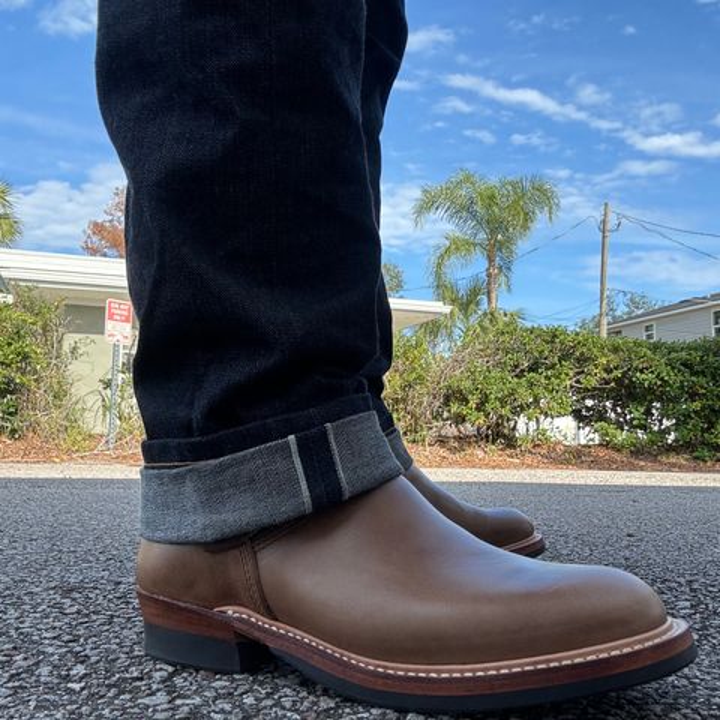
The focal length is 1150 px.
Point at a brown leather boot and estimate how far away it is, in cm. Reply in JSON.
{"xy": [404, 612], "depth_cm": 62.8}
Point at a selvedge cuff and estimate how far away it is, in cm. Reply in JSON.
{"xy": [264, 483], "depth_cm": 66.2}
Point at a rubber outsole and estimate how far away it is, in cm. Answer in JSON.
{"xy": [408, 681], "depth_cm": 61.2}
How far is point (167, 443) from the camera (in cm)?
69.5
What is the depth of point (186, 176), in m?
0.659
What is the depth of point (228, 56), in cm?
65.2
